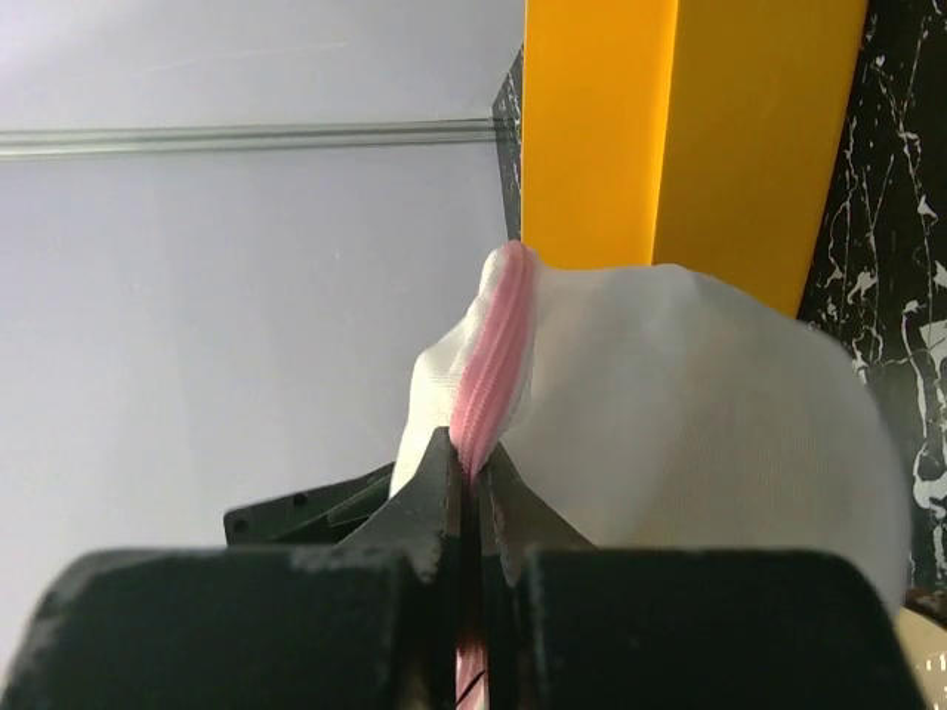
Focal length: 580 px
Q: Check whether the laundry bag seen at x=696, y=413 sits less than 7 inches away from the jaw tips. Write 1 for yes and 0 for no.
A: 1
